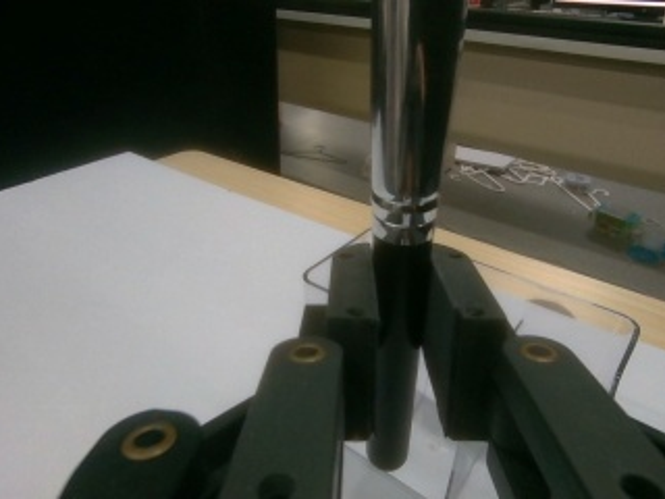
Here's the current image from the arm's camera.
From where the picture was taken, pixel column 167, row 136 is about 1.163 metres away.
As the crow flies, pixel column 185, row 100 to the makeup brush @ column 404, row 208 is 1.237 metres.
The distance between the lens and pixel column 454, row 271 is 0.086 metres.
The camera sees the makeup brush @ column 404, row 208 at a depth of 0.068 metres.
